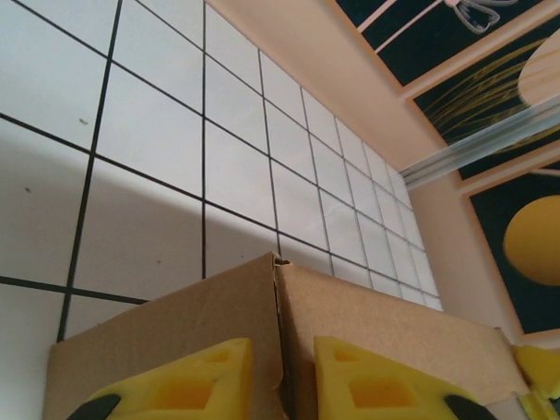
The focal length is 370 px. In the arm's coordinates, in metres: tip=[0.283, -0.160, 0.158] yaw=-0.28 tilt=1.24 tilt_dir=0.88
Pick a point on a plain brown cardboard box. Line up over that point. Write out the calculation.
Plain brown cardboard box: at (265, 300)
Spot straight below the gripper: (267, 358)
Error right in the picture ~ 0.002 m
Error up in the picture ~ 0.018 m
Picture right, in the arm's axes = (cos(yaw), sin(yaw)) = (cos(-0.28), sin(-0.28)) = (0.961, -0.276)
Picture up, in the arm's axes = (-sin(yaw), cos(yaw)) = (0.276, 0.961)
Move = error right * picture right + error up * picture up = 0.002 * (0.961, -0.276) + 0.018 * (0.276, 0.961) = (0.007, 0.017) m
Target = tip + move = (0.283, -0.160) + (0.007, 0.017) = (0.290, -0.143) m
Distance to move = sqrt(0.007**2 + 0.017**2) = 0.018 m
Lined up before moving (within 0.02 m)? 0.018 < 0.02, so yes
